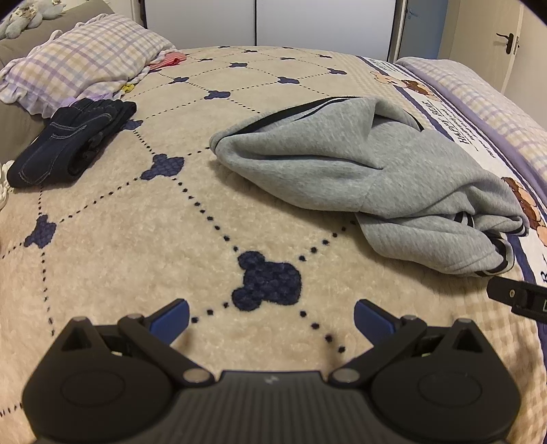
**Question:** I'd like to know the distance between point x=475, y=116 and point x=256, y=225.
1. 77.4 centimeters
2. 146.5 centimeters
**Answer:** 1.

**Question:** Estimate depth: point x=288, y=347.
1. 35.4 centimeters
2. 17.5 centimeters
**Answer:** 2.

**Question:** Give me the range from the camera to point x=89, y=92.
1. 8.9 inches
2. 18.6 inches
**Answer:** 2.

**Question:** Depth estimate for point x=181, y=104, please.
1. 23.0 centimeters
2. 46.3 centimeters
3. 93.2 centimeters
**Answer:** 2.

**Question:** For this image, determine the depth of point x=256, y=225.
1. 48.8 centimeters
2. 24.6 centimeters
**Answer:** 2.

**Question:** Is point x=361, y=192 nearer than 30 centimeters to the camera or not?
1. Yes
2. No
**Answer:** 1.

